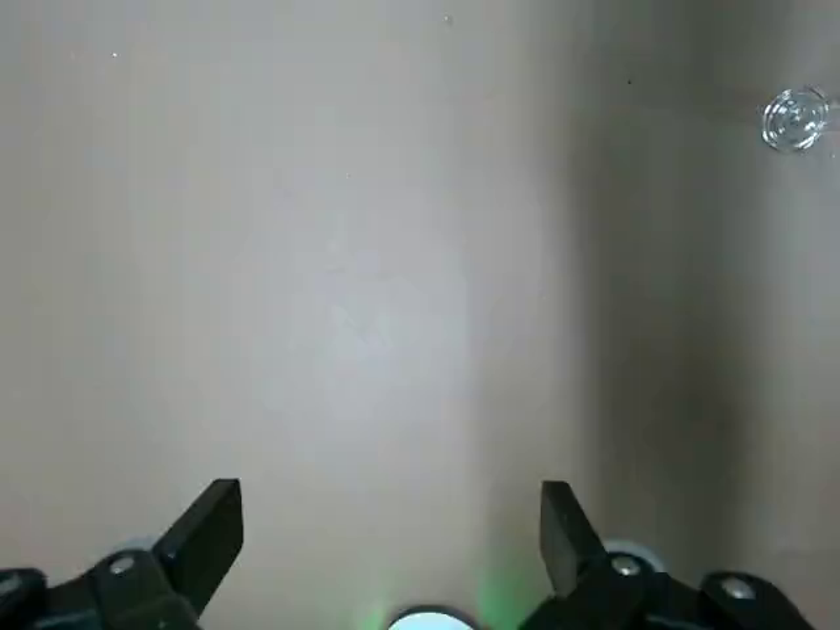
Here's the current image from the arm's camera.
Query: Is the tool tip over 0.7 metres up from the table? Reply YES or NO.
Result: NO
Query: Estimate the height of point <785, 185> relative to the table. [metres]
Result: 0.000 metres
